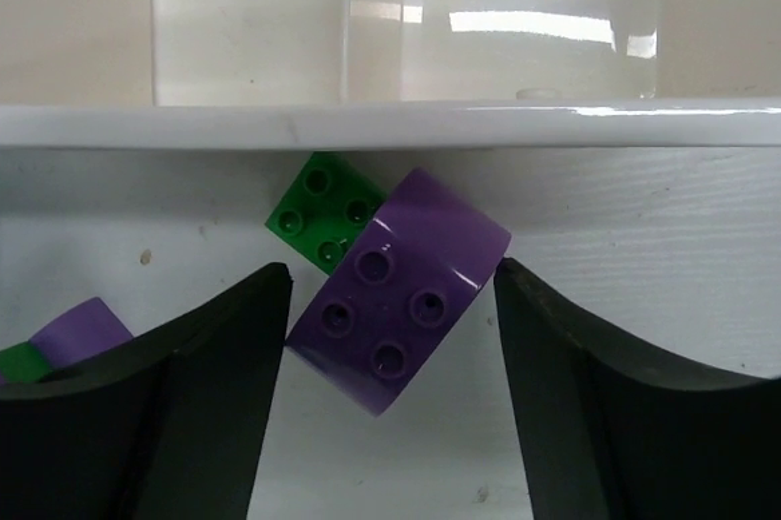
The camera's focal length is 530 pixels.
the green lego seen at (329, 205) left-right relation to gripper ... Left.
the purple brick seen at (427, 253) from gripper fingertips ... 23 millimetres.
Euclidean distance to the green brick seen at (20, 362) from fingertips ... 124 millimetres.
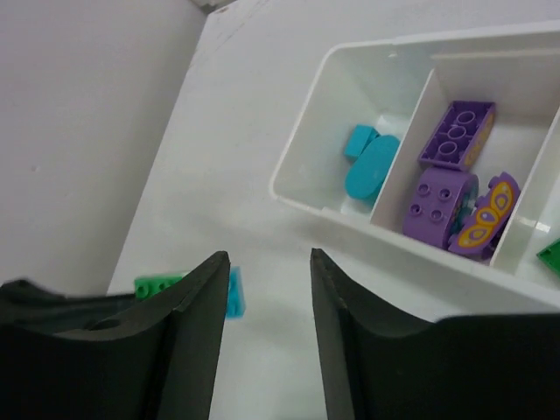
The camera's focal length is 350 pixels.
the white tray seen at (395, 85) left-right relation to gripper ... Right.
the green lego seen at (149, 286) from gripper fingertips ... 133 millimetres.
